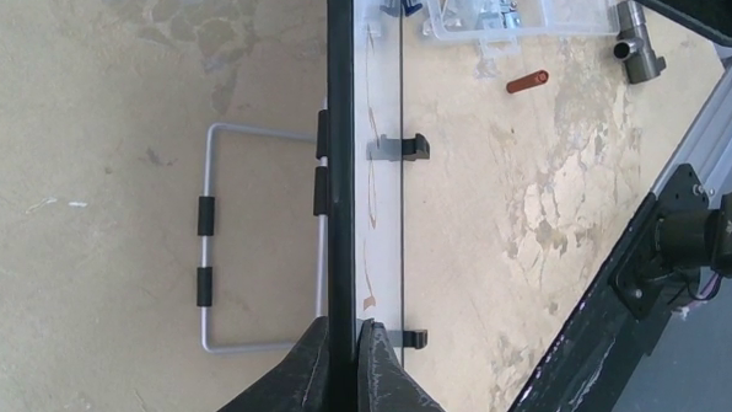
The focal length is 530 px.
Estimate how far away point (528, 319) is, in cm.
51.3
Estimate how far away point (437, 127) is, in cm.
45.5
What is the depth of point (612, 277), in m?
0.571
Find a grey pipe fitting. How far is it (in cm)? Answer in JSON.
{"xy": [631, 49], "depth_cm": 55.7}
